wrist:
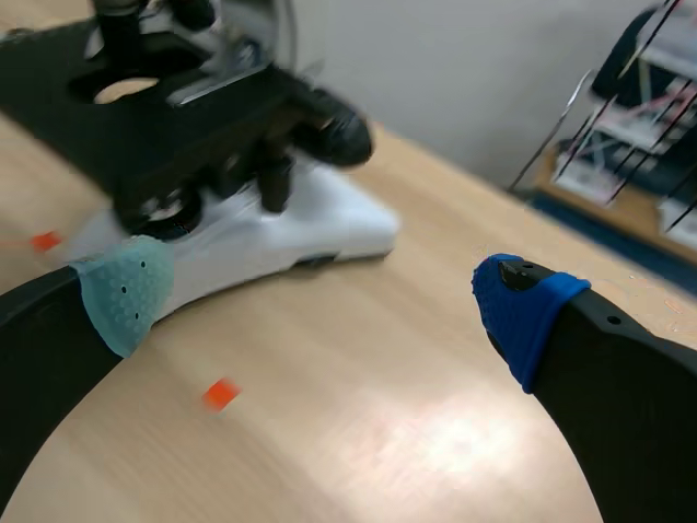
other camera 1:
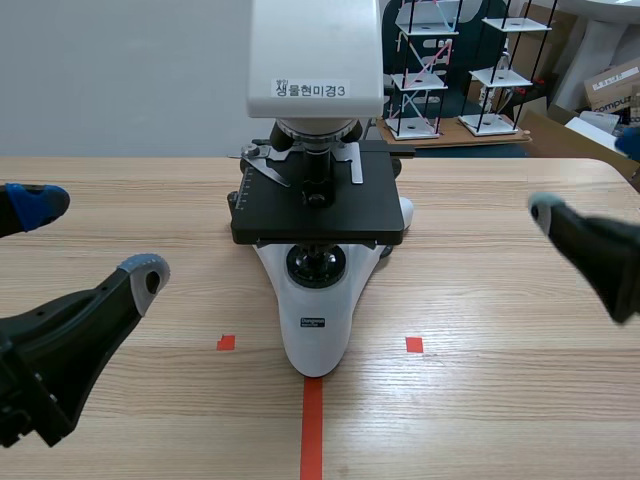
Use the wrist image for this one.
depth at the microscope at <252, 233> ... 345 mm.
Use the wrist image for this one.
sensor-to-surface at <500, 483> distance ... 316 mm.
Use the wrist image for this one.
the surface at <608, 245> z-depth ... 1031 mm.
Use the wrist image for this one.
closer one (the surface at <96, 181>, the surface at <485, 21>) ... The surface at <96, 181>.
